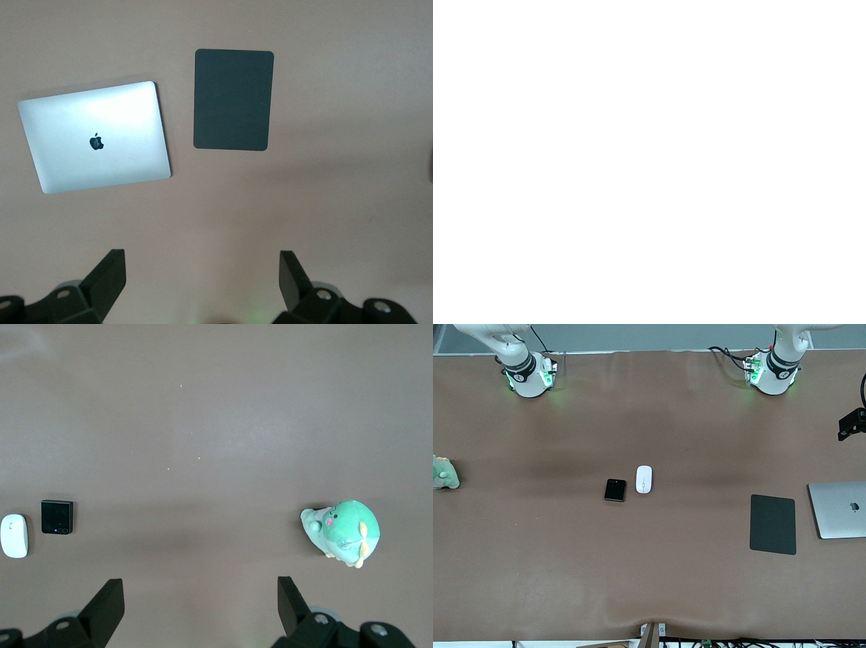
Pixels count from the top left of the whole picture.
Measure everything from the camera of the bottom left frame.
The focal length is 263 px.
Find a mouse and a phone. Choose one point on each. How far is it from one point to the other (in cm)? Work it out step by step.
Mouse: pixel (14, 536), depth ≈ 64.7 cm
Phone: pixel (57, 518), depth ≈ 64.6 cm
Offset across the image ≈ 11.7 cm
Depth offset = 64.7 - 64.6 = 0.1 cm
Total distance = √(offset across the image² + depth offset²) = √(11.7² + 0.1²) = 11.7 cm
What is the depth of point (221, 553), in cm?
67.3
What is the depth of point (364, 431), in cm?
64.1
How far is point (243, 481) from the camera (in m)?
0.654
